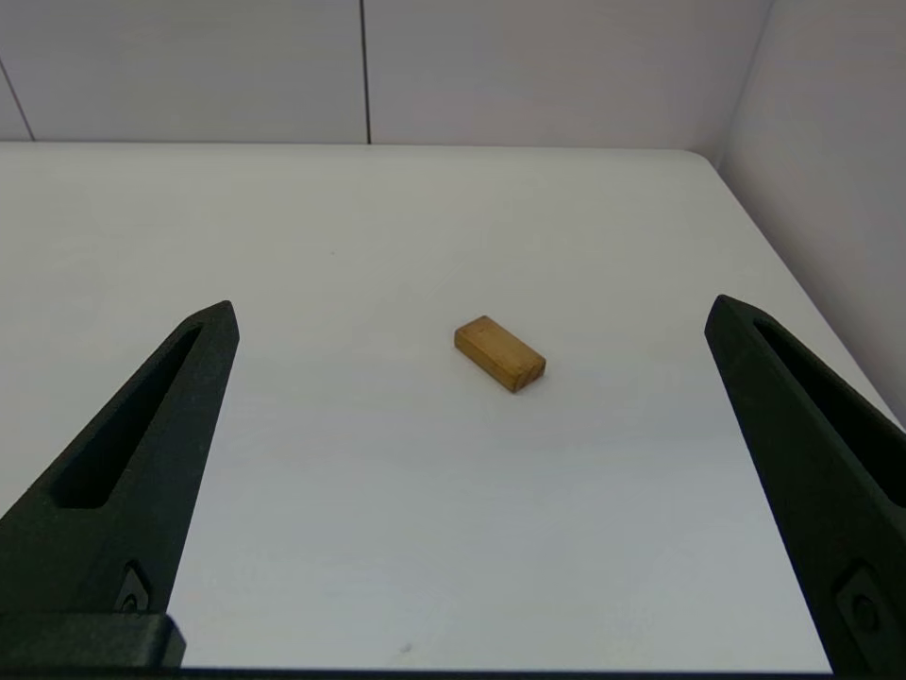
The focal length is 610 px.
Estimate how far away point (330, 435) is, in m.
0.36
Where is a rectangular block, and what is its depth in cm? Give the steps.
Location: (500, 354)
Opposite edges: (463, 326), (534, 381)
Size in the image = √((534 − 463)² + (381 − 326)²) = 90 px
Physical size ≈ 6.1 cm
Distance = focal length × physical size ÷ size in the image = 610 × 6.1 ÷ 90 = 41.3 cm
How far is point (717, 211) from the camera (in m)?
0.57
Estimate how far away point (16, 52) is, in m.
0.62
